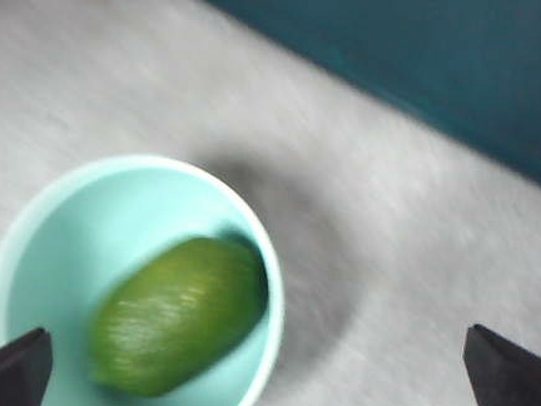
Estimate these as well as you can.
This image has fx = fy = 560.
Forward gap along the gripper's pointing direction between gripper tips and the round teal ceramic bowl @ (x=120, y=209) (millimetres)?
138 mm

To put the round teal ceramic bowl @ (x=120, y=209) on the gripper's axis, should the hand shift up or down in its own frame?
Down

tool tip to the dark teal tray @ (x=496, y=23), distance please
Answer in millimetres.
209 mm

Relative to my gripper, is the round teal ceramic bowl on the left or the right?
Left

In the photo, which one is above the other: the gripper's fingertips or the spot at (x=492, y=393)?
The gripper's fingertips

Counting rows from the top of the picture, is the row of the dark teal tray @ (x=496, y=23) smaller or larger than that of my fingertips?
Smaller

